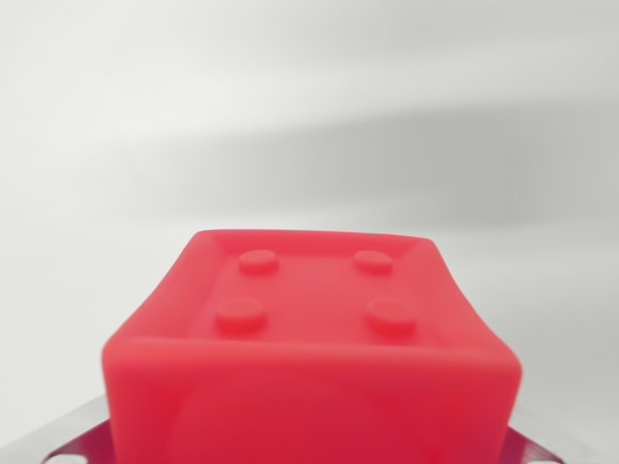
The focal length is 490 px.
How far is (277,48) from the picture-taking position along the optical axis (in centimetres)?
23.5

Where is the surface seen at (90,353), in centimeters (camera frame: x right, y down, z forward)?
(-13.1, 6.9, 28.6)

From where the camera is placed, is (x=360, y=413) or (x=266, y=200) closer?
(x=360, y=413)

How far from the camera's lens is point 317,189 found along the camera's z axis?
0.256 metres

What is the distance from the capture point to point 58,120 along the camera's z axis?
0.246 meters

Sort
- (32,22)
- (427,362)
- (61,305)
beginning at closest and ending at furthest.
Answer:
(427,362)
(32,22)
(61,305)

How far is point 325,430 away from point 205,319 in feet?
0.078

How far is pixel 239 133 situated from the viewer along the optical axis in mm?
248

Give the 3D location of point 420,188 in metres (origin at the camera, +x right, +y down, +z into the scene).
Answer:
(0.054, -0.023, 0.256)

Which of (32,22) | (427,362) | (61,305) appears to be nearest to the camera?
(427,362)

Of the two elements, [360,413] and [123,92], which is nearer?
[360,413]

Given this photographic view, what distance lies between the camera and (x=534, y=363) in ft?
0.942

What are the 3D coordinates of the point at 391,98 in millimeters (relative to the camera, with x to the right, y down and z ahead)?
(37, -67, 242)

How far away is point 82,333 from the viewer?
0.282 meters

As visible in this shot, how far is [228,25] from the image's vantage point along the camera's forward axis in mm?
232

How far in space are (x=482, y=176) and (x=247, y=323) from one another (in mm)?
211

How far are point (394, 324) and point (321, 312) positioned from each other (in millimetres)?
12

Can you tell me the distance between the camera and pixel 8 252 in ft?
0.877

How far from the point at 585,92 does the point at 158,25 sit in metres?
0.208

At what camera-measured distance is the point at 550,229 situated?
26.2cm

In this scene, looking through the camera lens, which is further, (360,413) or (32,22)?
(32,22)

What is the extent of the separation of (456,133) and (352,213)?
0.215 ft

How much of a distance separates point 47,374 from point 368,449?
27.9 cm
